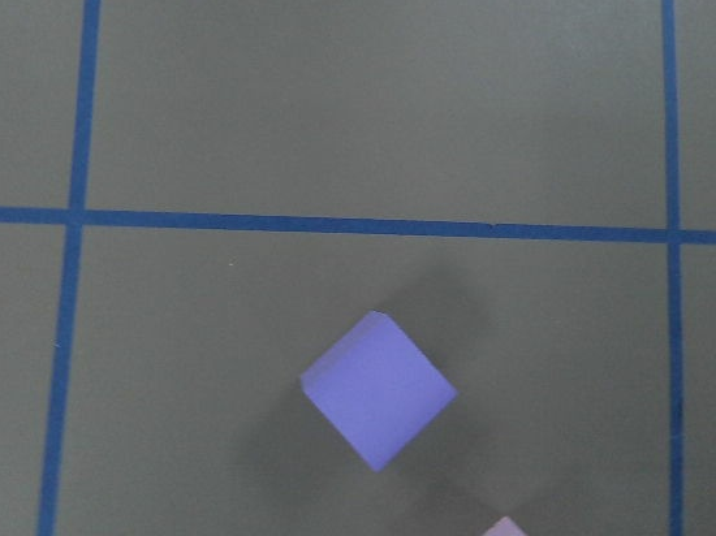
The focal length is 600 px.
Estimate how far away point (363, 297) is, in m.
0.392
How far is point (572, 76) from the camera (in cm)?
42.7
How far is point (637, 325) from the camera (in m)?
0.416
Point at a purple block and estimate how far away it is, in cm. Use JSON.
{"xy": [372, 385], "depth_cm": 32.6}
